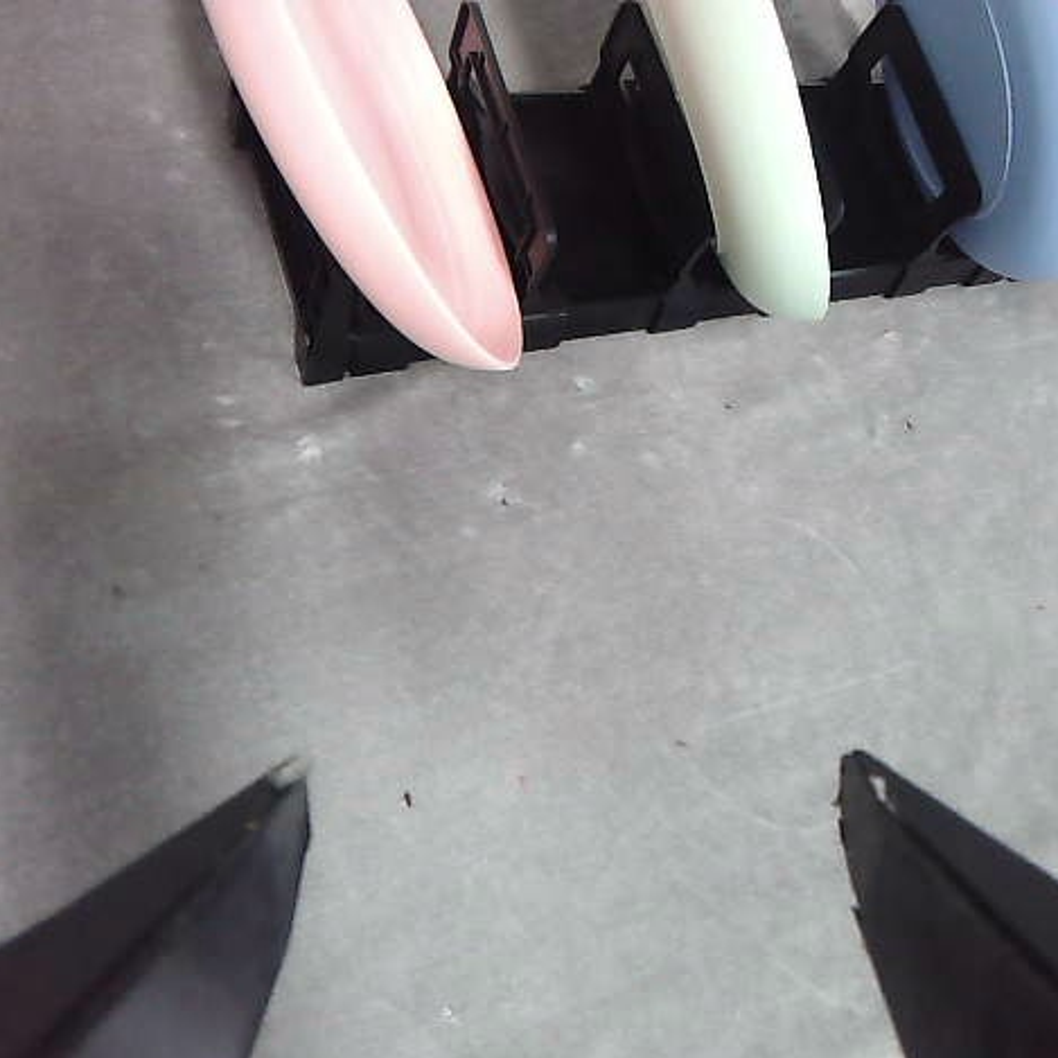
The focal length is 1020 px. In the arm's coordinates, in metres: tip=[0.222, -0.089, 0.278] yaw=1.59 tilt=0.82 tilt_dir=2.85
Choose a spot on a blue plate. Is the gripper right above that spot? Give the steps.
Blue plate: pixel (1038, 77)
Where the gripper would land: (342, 918)
Gap right in the picture ~ 0.216 m
Gap up in the picture ~ 0.293 m
Picture right, in the arm's axes = (cos(yaw), sin(yaw)) = (cos(1.59), sin(1.59)) = (-0.019, 1.000)
Picture up, in the arm's axes = (-sin(yaw), cos(yaw)) = (-1.000, -0.019)
Move = gap right * picture right + gap up * picture up = 0.216 * (-0.019, 1.000) + 0.293 * (-1.000, -0.019) = (-0.297, 0.210) m
Goal = tip + move = (0.222, -0.089) + (-0.297, 0.210) = (-0.075, 0.121) m
Length of the move = sqrt((-0.297)**2 + 0.210**2) = 0.364 m
Lined up (within 0.02 m)? 0.364 >= 0.02, so no
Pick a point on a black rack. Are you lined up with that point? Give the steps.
Black rack: pixel (592, 174)
Where the gripper would land: (342, 918)
Gap right in the picture ~ 0.080 m
Gap up in the picture ~ 0.318 m
Picture right, in the arm's axes = (cos(yaw), sin(yaw)) = (cos(1.59), sin(1.59)) = (-0.019, 1.000)
Picture up, in the arm's axes = (-sin(yaw), cos(yaw)) = (-1.000, -0.019)
Move = gap right * picture right + gap up * picture up = 0.080 * (-0.019, 1.000) + 0.318 * (-1.000, -0.019) = (-0.320, 0.074) m
Goal = tip + move = (0.222, -0.089) + (-0.320, 0.074) = (-0.098, -0.015) m
Length of the move = sqrt((-0.320)**2 + 0.074**2) = 0.328 m
Lined up (within 0.02 m)? 0.328 >= 0.02, so no
